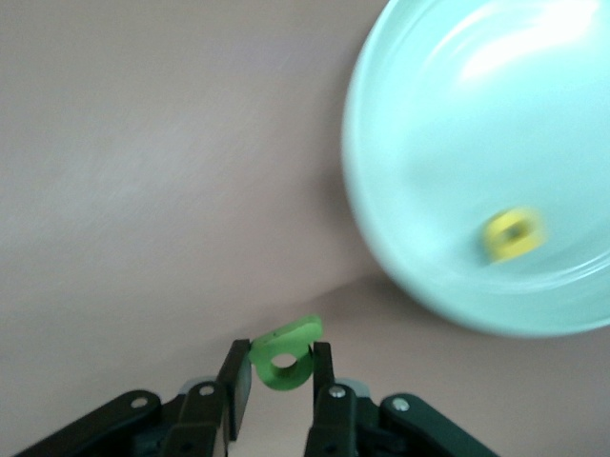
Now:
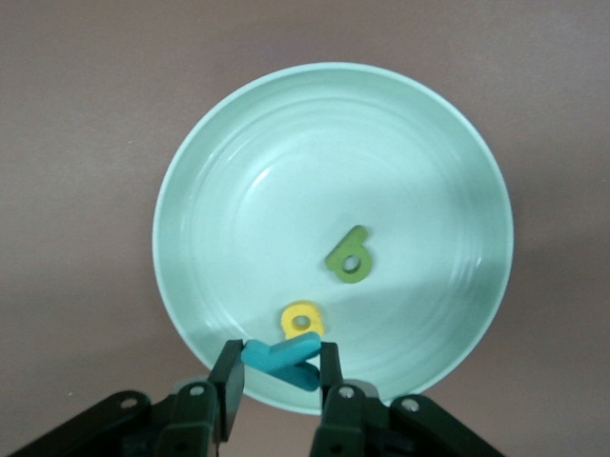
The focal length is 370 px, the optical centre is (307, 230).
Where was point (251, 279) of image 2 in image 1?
[445, 195]
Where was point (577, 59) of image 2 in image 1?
out of view
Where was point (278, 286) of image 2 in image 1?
[477, 197]
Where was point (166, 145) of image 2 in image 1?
[325, 58]
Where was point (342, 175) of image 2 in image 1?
[540, 51]
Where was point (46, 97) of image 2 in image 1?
[184, 29]
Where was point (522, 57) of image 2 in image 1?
out of view
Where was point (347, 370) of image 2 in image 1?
[569, 282]
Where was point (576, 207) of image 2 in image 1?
out of view
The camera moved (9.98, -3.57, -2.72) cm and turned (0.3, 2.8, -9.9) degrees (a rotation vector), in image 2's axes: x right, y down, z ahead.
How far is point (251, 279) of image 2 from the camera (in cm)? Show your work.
Same point in image 1: (445, 195)
Lens distortion: small
Corrected for the turn = (445, 195) rotated by (-0.3, -2.8, 9.9) degrees = (428, 220)
Disparity in x = 428 - 251 = 177 px
Pixels from centre = 428 - 307 = 121 px
Depth = (focal length * move right - pixels from centre * move ahead) / disparity = (370 * 9.98 - 121 * (-2.72)) / 177 = (3692.6 - (-329.12)) / 177 = 4021.72 / 177 = 22.7 cm
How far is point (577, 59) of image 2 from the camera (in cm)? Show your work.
Same point in image 1: out of view, so can't triangulate
Depth ≈ 20.7 cm
